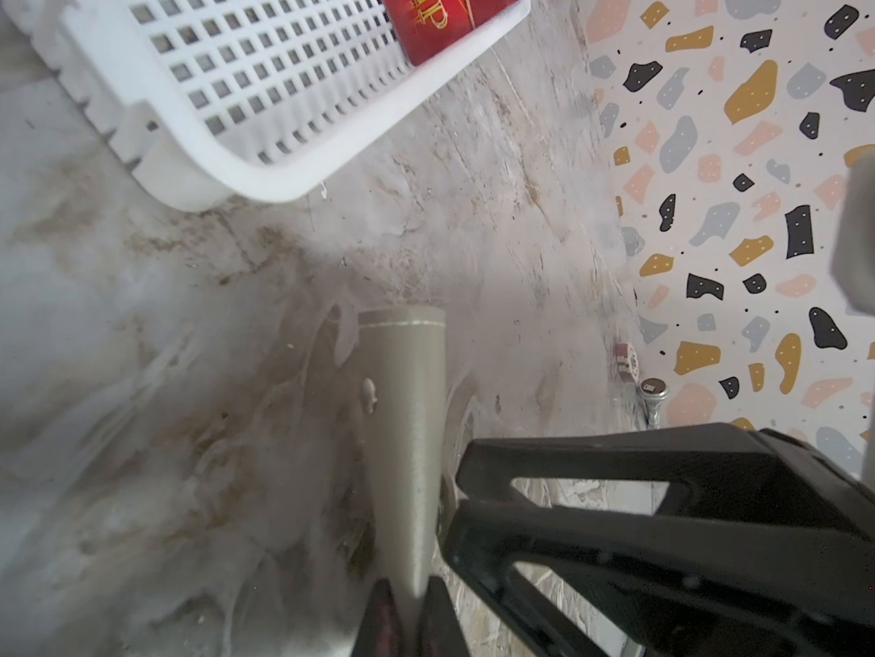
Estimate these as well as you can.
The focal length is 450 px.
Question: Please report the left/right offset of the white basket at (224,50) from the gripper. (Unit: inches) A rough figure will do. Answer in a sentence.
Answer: The side offset from the fingertips to the white basket at (224,50) works out to 2 inches left.

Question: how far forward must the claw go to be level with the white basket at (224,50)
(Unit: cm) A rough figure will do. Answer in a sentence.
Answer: Along the tool axis, the white basket at (224,50) sits beyond the tool tip by 10 centimeters.

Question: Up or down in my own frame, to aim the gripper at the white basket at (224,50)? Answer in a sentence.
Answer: To aim directly at the white basket at (224,50), the end effector must shift, in its own frame, up.

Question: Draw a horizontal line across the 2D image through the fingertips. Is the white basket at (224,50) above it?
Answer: Yes.

